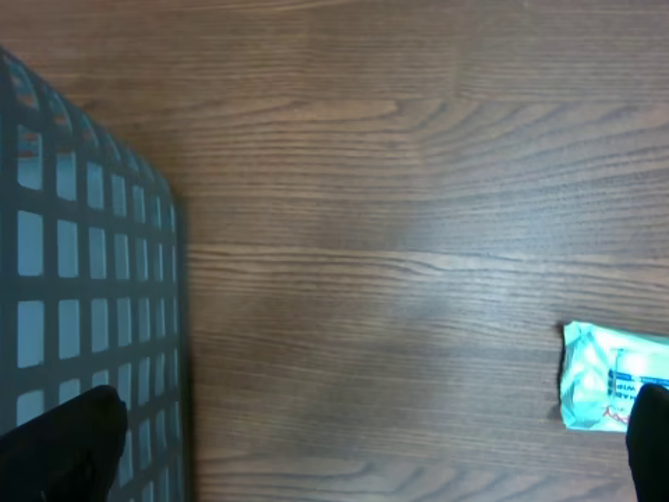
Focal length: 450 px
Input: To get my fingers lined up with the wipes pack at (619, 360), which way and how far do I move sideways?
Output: right 0.178 m
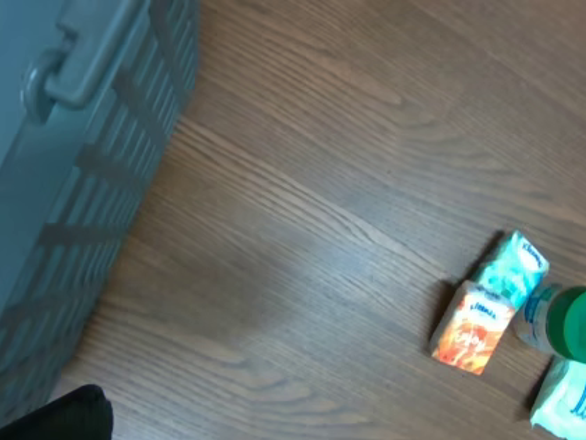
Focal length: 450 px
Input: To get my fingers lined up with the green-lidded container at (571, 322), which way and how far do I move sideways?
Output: right 0.183 m
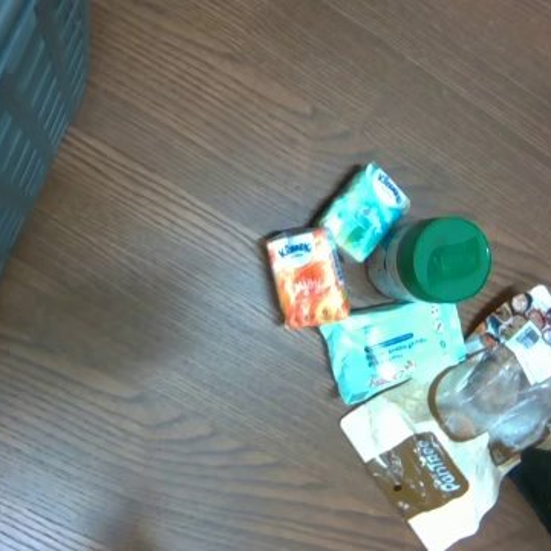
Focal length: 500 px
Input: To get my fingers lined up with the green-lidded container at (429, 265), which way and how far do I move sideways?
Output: right 0.126 m
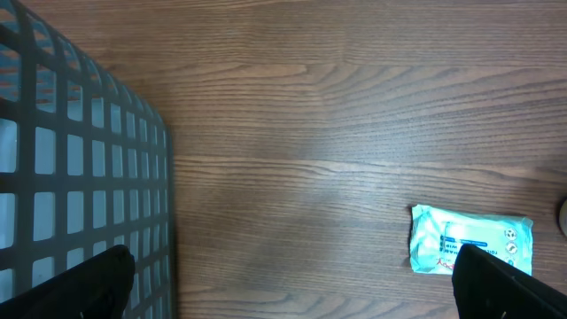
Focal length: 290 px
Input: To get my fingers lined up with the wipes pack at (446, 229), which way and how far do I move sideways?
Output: right 0.177 m
